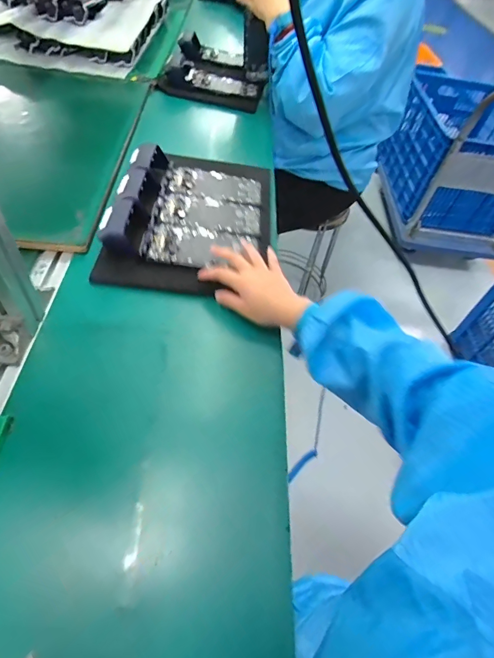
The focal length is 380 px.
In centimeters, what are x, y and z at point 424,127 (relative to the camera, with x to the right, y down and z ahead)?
(84.0, -95.7, 180.1)

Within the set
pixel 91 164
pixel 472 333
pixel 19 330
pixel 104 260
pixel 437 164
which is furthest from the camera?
pixel 437 164

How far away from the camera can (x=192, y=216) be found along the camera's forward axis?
59.8cm

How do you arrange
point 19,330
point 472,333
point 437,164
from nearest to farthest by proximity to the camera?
point 19,330 → point 472,333 → point 437,164

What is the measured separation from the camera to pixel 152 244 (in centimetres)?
54.1

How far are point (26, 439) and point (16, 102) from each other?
884mm

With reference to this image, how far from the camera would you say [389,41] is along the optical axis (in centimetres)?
75.3

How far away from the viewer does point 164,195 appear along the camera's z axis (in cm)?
61.2

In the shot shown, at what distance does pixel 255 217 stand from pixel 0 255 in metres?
0.378

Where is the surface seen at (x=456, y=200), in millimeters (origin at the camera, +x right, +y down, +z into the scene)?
(1041, -640, 1898)

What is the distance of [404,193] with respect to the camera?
6.305ft

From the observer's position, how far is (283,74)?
0.795m

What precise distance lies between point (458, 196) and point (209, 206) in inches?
67.44

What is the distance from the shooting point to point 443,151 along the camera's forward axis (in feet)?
5.466

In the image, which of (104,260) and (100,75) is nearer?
(104,260)

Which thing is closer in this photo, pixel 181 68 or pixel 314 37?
pixel 314 37

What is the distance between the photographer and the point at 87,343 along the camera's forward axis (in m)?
0.462

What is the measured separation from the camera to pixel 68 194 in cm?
103.0

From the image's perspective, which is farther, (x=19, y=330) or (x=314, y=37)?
(x=314, y=37)

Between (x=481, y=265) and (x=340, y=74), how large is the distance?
1766 mm

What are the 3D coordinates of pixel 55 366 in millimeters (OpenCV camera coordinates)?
(-222, 43, 441)

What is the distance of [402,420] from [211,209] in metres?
0.428

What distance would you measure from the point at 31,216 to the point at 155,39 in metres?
0.628
